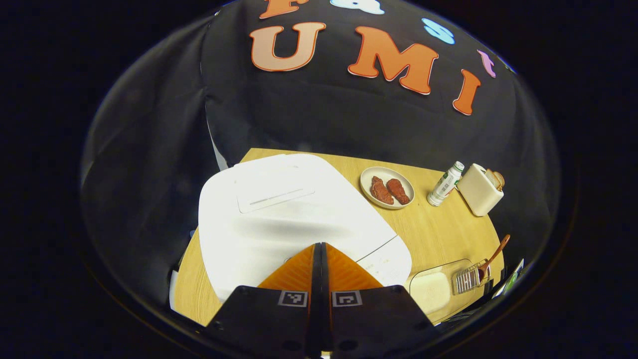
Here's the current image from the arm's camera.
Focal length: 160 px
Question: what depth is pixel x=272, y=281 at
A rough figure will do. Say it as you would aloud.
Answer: Eighty-three millimetres.

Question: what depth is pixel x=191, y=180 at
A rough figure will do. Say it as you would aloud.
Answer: Seven hundred thirty-five millimetres.

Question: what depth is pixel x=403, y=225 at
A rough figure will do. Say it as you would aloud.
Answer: Three hundred sixty millimetres.

